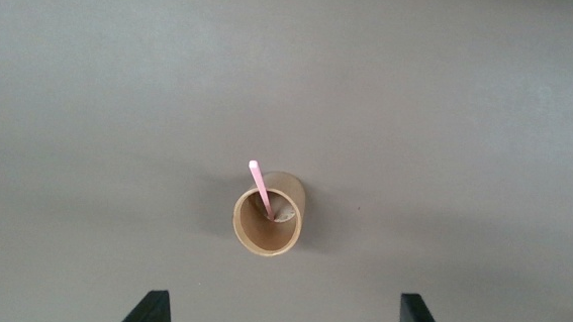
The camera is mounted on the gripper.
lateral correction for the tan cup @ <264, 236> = 5 centimeters left
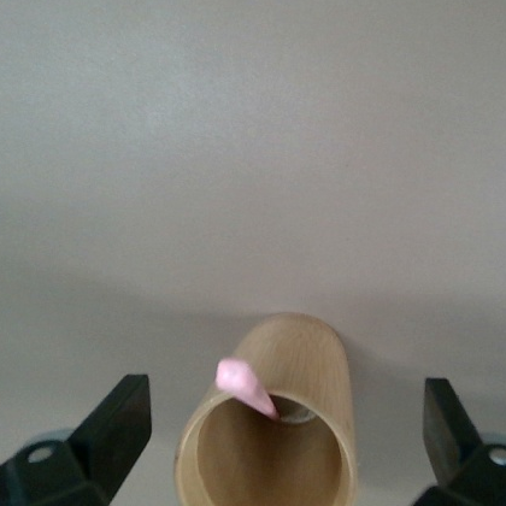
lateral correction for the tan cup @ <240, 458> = 3 centimeters left
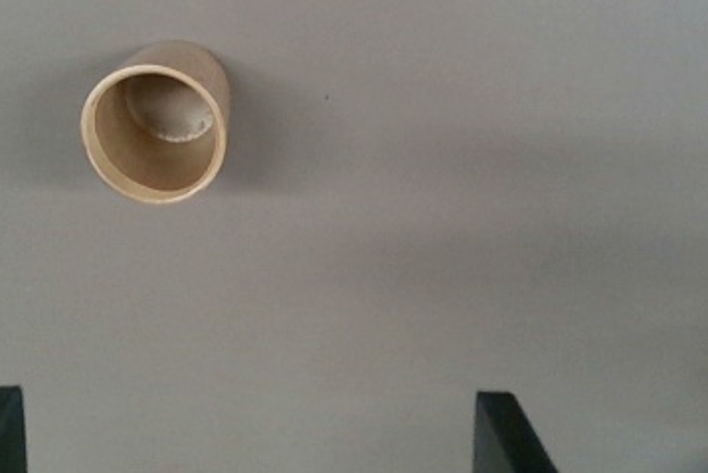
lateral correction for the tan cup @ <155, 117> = 9 centimeters left
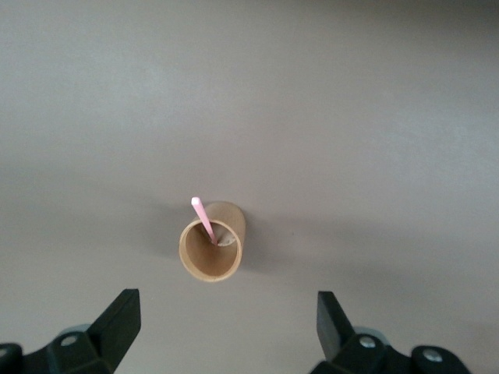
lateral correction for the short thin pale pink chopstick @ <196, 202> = 4 centimeters left
